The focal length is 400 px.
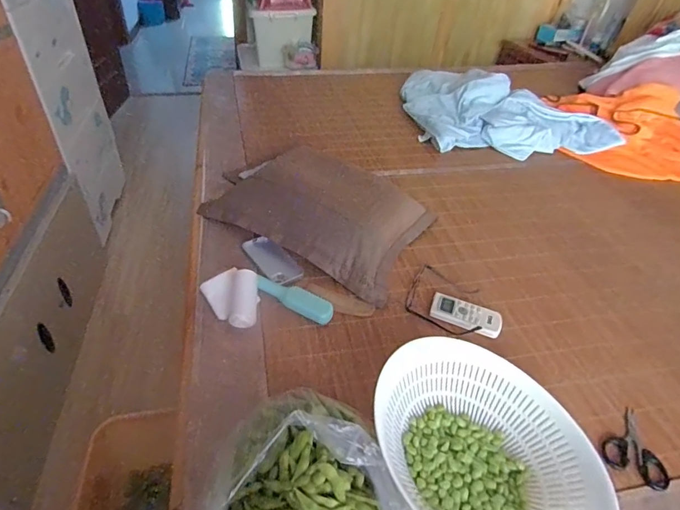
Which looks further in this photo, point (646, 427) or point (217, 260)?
point (217, 260)

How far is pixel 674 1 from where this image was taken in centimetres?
206.5

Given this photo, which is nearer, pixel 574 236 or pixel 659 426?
pixel 659 426

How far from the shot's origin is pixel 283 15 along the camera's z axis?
7.814 ft

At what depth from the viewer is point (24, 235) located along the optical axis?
0.984 meters

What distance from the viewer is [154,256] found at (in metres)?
1.565

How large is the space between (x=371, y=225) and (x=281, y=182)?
9.26 inches

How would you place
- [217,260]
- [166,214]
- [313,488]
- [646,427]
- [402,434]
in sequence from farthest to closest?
[166,214] → [217,260] → [646,427] → [402,434] → [313,488]

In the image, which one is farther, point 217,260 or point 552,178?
point 552,178

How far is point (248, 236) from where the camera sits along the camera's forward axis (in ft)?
2.923

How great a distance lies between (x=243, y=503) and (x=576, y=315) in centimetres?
69.0

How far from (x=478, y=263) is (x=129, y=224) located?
1.459 metres

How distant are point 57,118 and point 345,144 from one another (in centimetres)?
94.0

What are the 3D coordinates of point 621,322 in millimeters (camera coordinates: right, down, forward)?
(540, 126, 830)

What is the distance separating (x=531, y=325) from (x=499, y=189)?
53.4 centimetres

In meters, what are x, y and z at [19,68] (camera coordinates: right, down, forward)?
(-0.890, -0.520, 1.026)

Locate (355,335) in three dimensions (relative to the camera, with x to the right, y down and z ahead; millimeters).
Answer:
(24, 141, 731)

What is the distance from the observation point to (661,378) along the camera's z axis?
734mm

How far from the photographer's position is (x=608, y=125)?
1.421 meters

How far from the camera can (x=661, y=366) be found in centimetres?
75.7

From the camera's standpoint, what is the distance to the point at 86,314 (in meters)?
1.188

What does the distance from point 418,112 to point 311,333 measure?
1126 millimetres

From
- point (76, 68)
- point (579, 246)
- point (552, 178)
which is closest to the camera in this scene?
point (579, 246)
